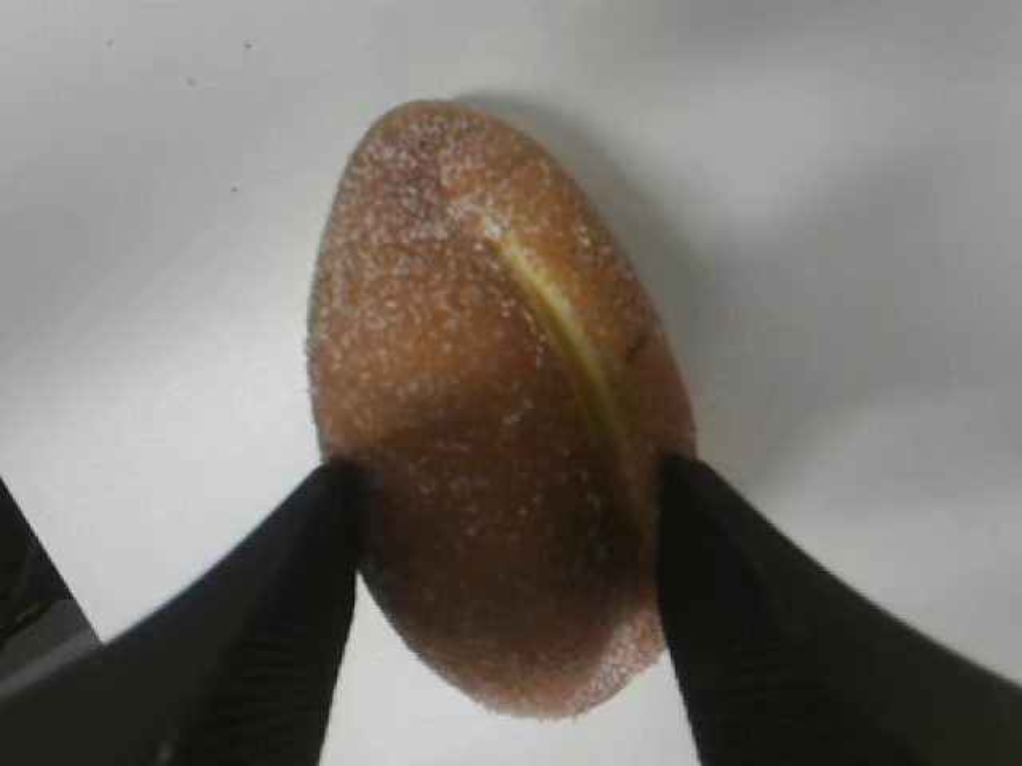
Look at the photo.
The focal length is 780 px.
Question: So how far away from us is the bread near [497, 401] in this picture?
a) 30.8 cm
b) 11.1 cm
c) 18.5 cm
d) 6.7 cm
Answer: b) 11.1 cm

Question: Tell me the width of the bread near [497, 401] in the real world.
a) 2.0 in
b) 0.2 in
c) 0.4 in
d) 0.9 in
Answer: a) 2.0 in

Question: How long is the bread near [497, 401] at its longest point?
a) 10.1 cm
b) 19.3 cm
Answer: a) 10.1 cm

